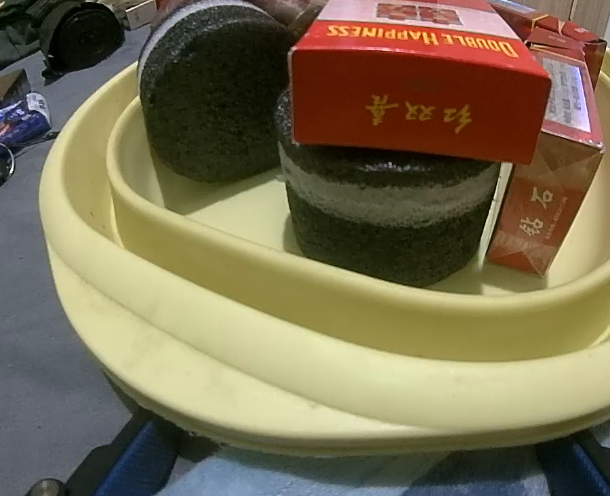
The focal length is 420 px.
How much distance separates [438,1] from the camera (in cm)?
9.7

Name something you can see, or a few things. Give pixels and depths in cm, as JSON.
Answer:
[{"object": "yellow basin", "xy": [358, 380], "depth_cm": 6.3}]

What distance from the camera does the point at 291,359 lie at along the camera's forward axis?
6.6 cm

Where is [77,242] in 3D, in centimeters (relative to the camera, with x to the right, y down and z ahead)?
(-5.4, -0.2, 8.9)

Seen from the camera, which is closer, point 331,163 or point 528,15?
point 331,163

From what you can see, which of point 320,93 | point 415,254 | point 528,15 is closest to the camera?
point 320,93

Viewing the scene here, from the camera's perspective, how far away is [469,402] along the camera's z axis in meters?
0.06

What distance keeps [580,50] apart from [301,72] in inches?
4.32

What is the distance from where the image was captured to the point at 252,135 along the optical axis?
0.440ft

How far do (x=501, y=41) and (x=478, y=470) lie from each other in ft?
0.33

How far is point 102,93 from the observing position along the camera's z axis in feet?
0.46

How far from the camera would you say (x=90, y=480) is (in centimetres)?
6.9

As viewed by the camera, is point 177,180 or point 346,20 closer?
point 346,20

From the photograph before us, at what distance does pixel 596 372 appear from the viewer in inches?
2.26

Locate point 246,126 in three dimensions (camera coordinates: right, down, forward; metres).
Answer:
(-0.019, -0.039, 0.130)

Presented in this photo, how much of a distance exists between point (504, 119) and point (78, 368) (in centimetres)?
13.2

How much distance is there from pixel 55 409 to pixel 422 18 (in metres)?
0.14

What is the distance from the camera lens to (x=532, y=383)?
5.8cm
